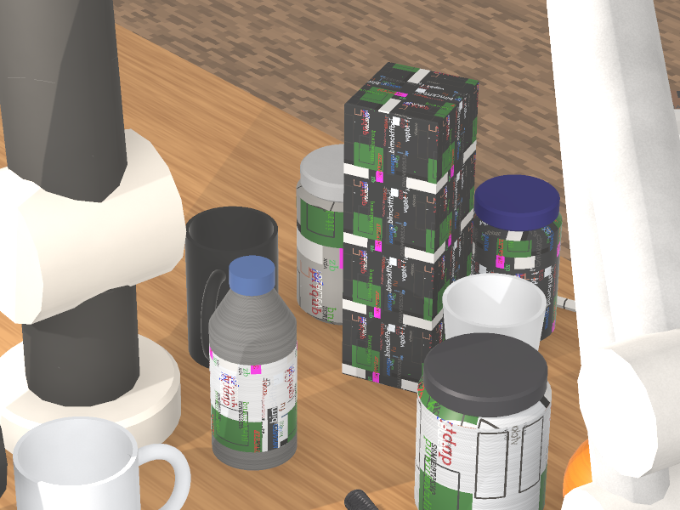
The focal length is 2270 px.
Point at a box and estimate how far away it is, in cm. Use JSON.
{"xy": [405, 217], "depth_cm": 154.5}
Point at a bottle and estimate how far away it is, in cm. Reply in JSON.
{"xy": [253, 371], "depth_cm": 149.0}
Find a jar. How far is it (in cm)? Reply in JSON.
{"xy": [482, 425], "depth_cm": 141.7}
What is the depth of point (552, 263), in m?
1.636
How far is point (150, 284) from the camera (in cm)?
173.9
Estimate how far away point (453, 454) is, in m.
1.433
